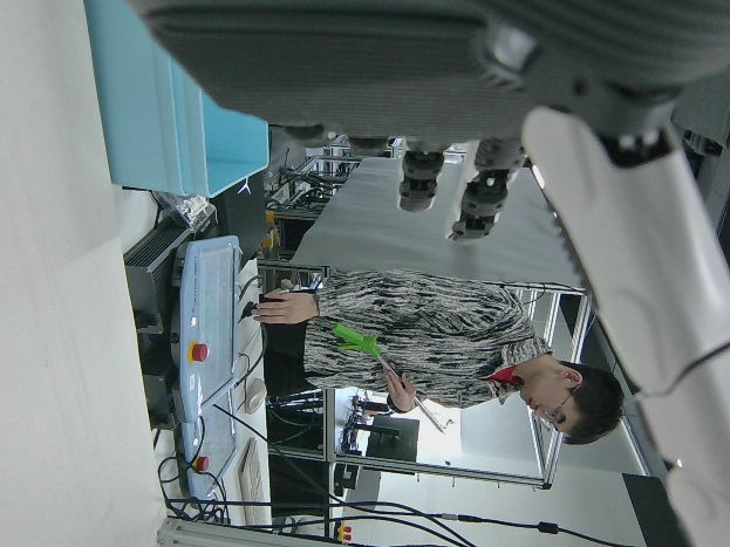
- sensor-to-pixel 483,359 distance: 1659 millimeters
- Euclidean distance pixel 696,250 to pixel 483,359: 1567 millimeters
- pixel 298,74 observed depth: 99 millimeters
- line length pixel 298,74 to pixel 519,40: 40 millimeters
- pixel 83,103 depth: 597 millimeters
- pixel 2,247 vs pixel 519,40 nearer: pixel 519,40
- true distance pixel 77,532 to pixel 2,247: 365 millimeters
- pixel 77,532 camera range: 648 millimeters
